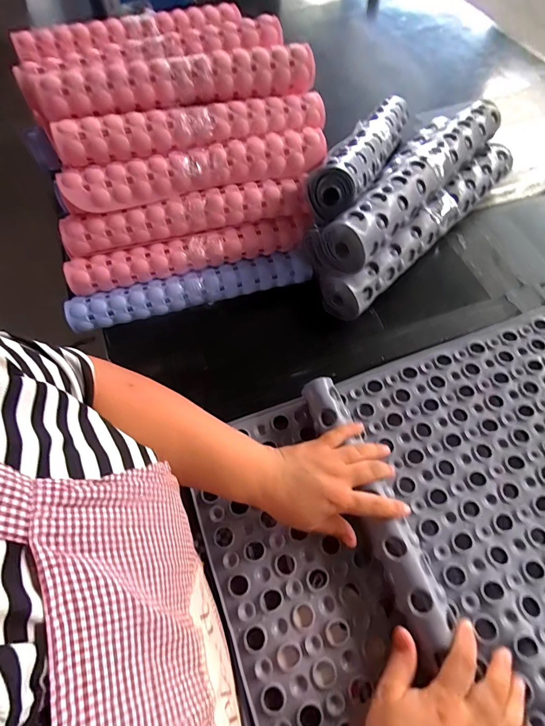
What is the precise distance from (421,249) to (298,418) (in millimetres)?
331

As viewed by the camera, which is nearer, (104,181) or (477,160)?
(104,181)

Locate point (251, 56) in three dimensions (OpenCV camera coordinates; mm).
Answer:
(-29, -410, 523)

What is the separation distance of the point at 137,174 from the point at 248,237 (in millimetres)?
170

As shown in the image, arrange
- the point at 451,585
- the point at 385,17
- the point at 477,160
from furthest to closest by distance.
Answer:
1. the point at 385,17
2. the point at 477,160
3. the point at 451,585

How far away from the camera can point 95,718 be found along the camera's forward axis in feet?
0.558

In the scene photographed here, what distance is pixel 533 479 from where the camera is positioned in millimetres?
470

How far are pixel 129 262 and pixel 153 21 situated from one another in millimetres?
408

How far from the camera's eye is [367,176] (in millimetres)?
562

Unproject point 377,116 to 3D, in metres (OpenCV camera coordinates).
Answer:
(0.184, -0.433, 0.687)

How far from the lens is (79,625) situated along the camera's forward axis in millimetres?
182

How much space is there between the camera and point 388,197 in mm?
522

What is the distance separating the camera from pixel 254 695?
380mm

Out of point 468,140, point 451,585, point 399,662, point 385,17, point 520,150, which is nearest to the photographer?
point 399,662

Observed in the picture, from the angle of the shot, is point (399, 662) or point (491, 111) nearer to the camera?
point (399, 662)

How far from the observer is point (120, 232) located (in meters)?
0.535

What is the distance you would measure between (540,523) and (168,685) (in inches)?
17.35

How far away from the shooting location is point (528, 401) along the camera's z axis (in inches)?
20.44

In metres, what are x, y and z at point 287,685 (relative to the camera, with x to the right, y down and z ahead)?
(0.015, 0.324, 0.381)

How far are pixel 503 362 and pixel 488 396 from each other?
62 mm

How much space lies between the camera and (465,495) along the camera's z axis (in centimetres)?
24.2

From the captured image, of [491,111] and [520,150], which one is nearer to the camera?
[491,111]

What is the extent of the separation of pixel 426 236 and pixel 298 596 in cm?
53.4
